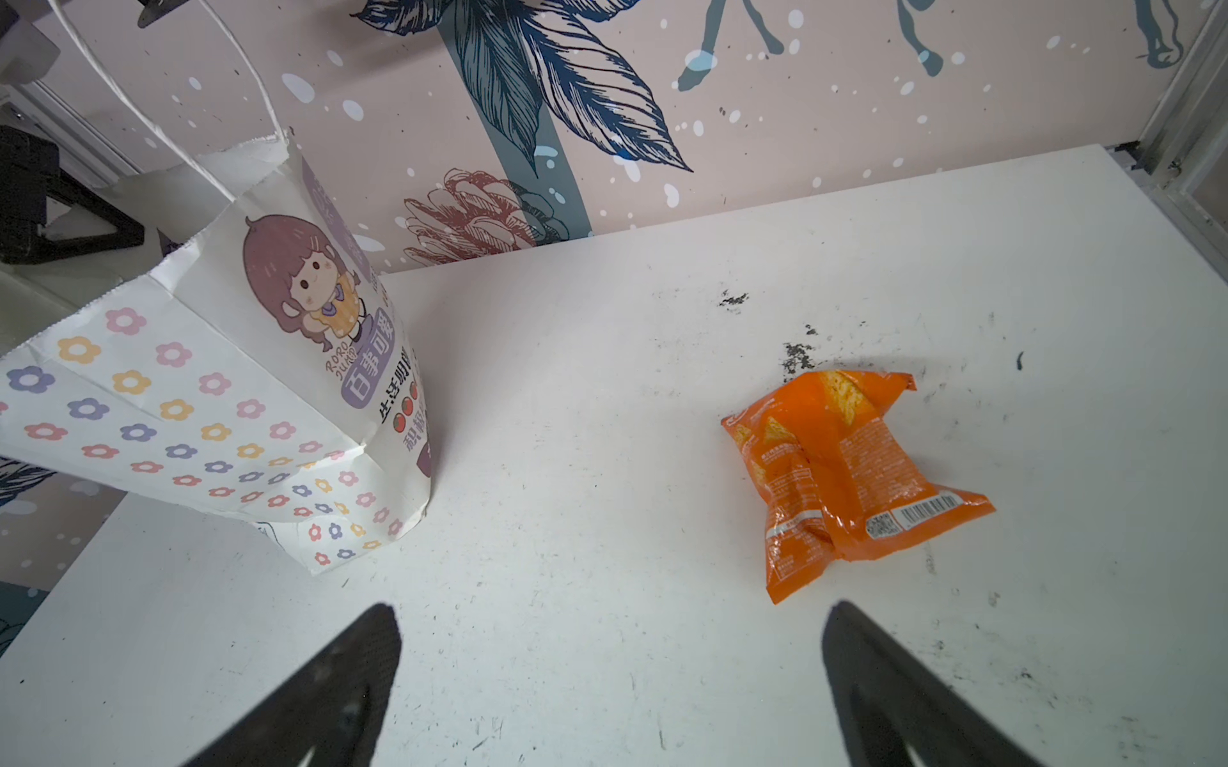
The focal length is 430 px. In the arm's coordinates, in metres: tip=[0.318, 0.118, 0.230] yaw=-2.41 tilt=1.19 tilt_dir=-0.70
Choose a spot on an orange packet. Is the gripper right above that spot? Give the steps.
Orange packet: pixel (850, 499)
Going straight down, the gripper lands at: (724, 710)
Gap right in the picture ≈ 0.093 m
Gap up in the picture ≈ 0.087 m
Picture right, in the arm's axes = (cos(yaw), sin(yaw)) = (cos(-2.41), sin(-2.41)) = (-0.744, -0.668)
Picture up, in the arm's axes = (-sin(yaw), cos(yaw)) = (0.668, -0.744)
Move = gap right · picture right + gap up · picture up = 0.093 · (-0.744, -0.668) + 0.087 · (0.668, -0.744) = (-0.011, -0.127) m
Goal = tip + move = (0.318, 0.118) + (-0.011, -0.127) = (0.307, -0.009) m
Distance to move = √((-0.011)² + (-0.127)²) = 0.127 m
Lined up (within 0.02 m)? 0.127 ≥ 0.02, so no
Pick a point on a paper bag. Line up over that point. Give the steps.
Paper bag: pixel (228, 390)
Going straight down, the gripper lands at: (724, 710)
Gap right in the picture ≈ -0.228 m
Gap up in the picture ≈ 0.128 m
Picture right, in the arm's axes = (cos(yaw), sin(yaw)) = (cos(-2.41), sin(-2.41)) = (-0.744, -0.668)
Picture up, in the arm's axes = (-sin(yaw), cos(yaw)) = (0.668, -0.744)
Move = gap right · picture right + gap up · picture up = -0.228 · (-0.744, -0.668) + 0.128 · (0.668, -0.744) = (0.255, 0.057) m
Goal = tip + move = (0.318, 0.118) + (0.255, 0.057) = (0.573, 0.175) m
Distance to move = √(0.255² + 0.057²) = 0.261 m
Already lined up (within 0.02 m)? 0.261 ≥ 0.02, so no
